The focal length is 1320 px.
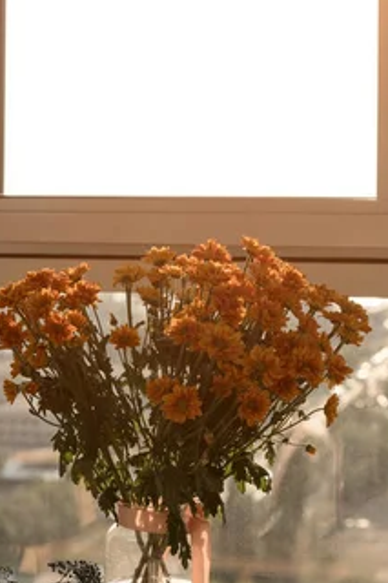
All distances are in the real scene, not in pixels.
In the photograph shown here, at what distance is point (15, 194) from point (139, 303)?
25 cm

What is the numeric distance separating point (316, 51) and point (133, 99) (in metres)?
0.27

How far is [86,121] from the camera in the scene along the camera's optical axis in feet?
6.19

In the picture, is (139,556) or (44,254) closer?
(139,556)

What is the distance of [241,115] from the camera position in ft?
5.96

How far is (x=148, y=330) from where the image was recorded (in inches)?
55.4

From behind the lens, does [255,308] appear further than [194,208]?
No

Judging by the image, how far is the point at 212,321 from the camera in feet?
4.44

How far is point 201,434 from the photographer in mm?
1370

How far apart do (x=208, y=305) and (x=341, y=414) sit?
1.62 ft

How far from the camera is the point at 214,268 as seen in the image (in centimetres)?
134

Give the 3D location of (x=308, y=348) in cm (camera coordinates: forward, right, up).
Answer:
(133, 12, -6)

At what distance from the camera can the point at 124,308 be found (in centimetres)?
187

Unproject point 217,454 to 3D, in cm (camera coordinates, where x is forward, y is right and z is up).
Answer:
(139, 2, -17)

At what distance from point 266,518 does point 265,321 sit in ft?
1.84

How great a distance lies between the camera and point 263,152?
1.81 meters

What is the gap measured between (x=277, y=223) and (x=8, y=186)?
414mm

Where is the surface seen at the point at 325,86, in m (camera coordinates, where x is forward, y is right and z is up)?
(1.78, 0.18, 0.28)

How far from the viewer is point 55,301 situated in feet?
4.56

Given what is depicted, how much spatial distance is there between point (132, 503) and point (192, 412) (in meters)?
0.17
